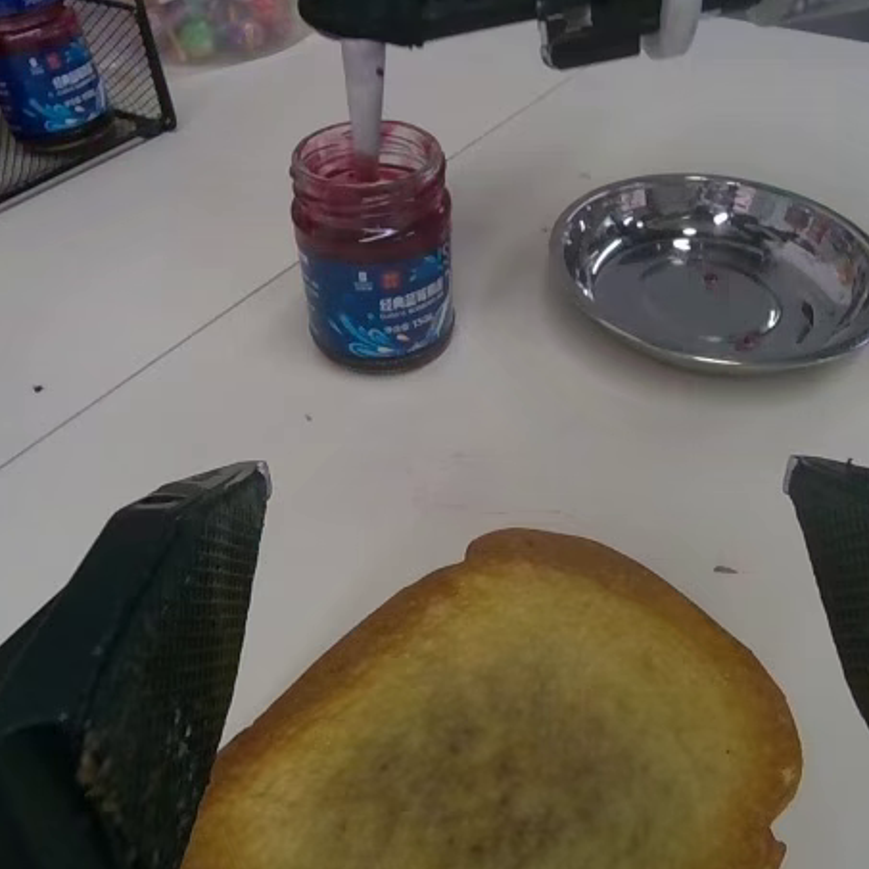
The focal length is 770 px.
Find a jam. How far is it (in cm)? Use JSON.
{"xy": [373, 231], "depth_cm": 25.2}
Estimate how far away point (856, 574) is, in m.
0.086
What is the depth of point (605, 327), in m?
0.288
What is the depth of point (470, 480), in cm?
25.8
